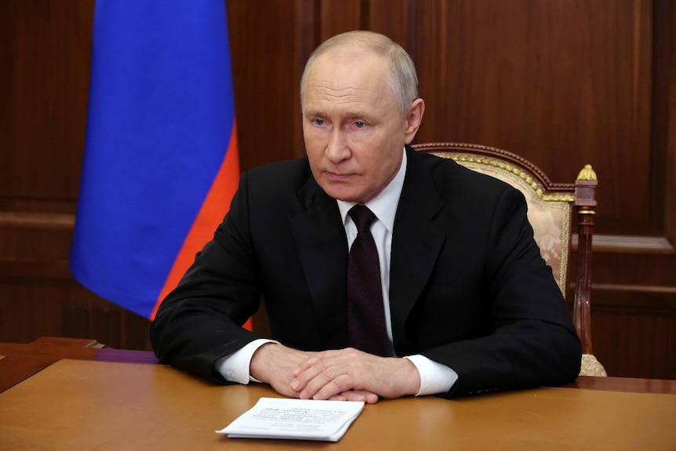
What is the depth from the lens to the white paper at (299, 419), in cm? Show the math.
Edges: (216, 432), (364, 403)
Physical span parallel to the image plane ~ 18.9 cm
Span in pixels = sqrt((364 - 216)**2 + (432 - 403)**2) = 151 px
Focal length ~ 2550 px
Depth = focal length * physical span / span in pixels = 2550 * 18.9 / 151 = 319.2 cm
